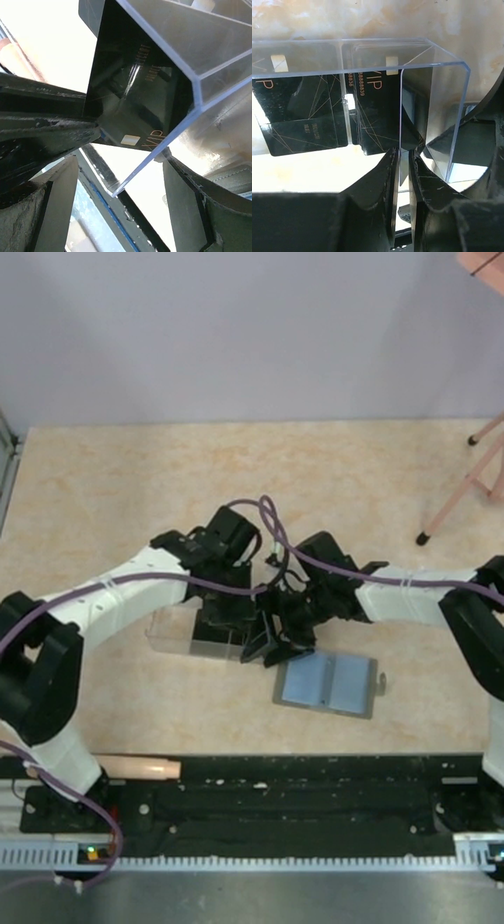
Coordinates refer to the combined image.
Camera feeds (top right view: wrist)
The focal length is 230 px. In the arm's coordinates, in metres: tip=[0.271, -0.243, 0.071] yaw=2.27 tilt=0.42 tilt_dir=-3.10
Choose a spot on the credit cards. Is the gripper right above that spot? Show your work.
Credit cards: pixel (302, 115)
Where the gripper would land: (384, 114)
Offset right in the picture ≈ -0.061 m
Offset up in the picture ≈ 0.020 m
Picture right, in the arm's axes = (cos(yaw), sin(yaw)) = (cos(2.27), sin(2.27)) = (-0.644, 0.765)
Picture up, in the arm's axes = (-sin(yaw), cos(yaw)) = (-0.765, -0.644)
Move = offset right * picture right + offset up * picture up = -0.061 * (-0.644, 0.765) + 0.020 * (-0.765, -0.644) = (0.024, -0.060) m
New position = tip + move = (0.271, -0.243) + (0.024, -0.060) = (0.295, -0.303) m
Length of the move = sqrt(0.024^2 + (-0.060)^2) = 0.065 m
Lined up (within 0.02 m)? 0.065 >= 0.02, so no
